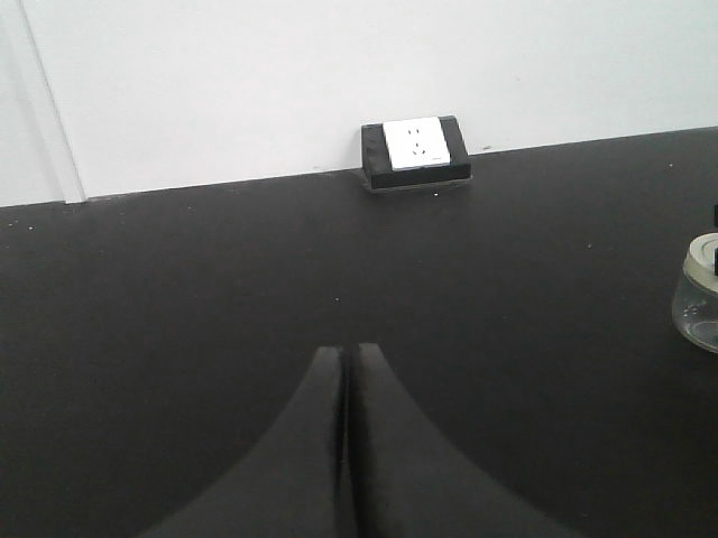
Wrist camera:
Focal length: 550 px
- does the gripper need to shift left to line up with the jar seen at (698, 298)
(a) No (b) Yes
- a
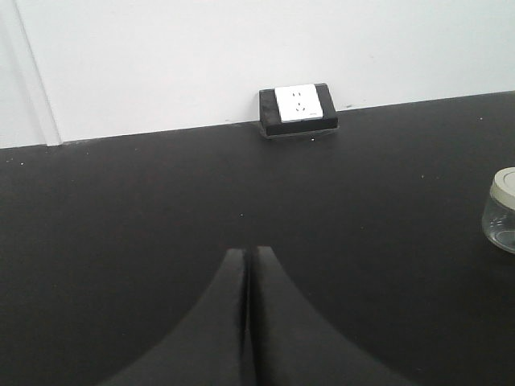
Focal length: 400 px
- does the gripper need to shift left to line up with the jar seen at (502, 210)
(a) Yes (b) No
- b
